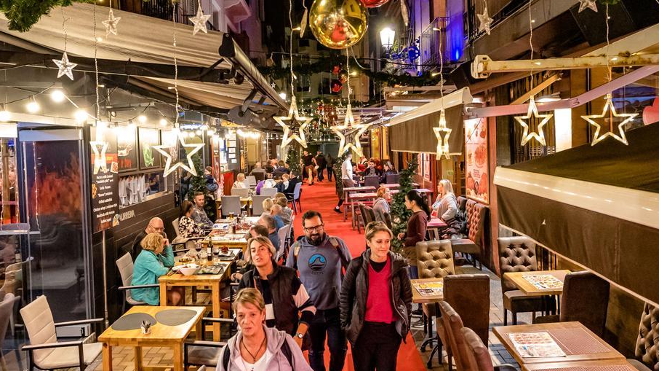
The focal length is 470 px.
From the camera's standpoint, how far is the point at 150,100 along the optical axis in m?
9.37

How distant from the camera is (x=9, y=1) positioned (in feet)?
8.46

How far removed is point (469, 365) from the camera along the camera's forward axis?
3705 millimetres

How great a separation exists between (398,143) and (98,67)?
20.4ft

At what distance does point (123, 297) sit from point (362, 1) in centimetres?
606

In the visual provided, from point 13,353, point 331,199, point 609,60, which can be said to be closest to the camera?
point 609,60

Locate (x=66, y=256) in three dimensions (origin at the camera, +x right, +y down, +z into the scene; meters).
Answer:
(-3.82, 1.03, 6.75)

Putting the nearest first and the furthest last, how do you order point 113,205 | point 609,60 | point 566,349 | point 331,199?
1. point 609,60
2. point 566,349
3. point 113,205
4. point 331,199

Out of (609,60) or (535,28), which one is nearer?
(609,60)

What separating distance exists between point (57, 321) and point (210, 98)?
14.4ft

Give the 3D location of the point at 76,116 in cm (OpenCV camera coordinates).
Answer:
(-362, -98, 658)

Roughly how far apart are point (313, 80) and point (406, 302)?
44.5 meters

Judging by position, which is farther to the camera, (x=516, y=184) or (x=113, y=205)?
(x=113, y=205)

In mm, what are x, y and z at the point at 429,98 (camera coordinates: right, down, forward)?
(2085, -1830, 9772)

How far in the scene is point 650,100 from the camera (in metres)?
6.14

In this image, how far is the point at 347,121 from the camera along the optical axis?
4389 millimetres

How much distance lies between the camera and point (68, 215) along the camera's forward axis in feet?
21.9

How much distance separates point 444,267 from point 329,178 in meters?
29.3

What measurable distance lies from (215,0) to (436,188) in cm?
976

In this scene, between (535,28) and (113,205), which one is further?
(113,205)

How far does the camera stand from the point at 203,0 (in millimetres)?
12977

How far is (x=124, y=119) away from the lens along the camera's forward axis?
817cm

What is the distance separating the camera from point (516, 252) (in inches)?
285
